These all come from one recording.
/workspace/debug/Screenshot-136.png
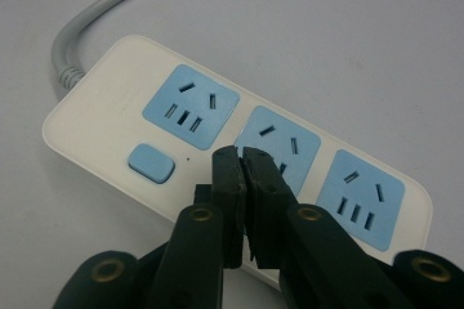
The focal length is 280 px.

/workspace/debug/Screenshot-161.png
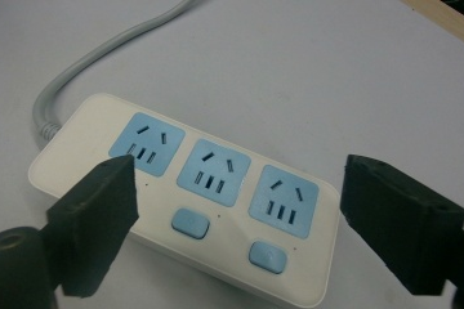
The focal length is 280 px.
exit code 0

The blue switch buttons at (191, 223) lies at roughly fourteen centimetres from the camera.
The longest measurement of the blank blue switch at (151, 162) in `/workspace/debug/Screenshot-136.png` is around two centimetres.
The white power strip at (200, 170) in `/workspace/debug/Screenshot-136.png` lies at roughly twelve centimetres from the camera.
